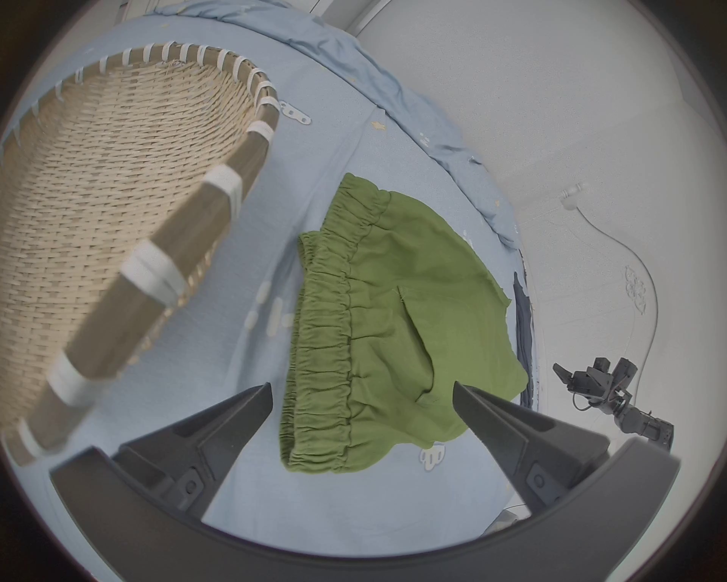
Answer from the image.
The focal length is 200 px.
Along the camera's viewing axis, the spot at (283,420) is 10.8 cm out.
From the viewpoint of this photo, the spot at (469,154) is 52.0 cm away.
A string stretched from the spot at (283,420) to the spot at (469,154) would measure 79.1 cm.
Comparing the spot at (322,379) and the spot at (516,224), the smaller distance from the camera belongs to the spot at (322,379).
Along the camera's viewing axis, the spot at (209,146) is 9.4 cm out.
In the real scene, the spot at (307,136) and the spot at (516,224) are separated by 95.0 cm, point to point.
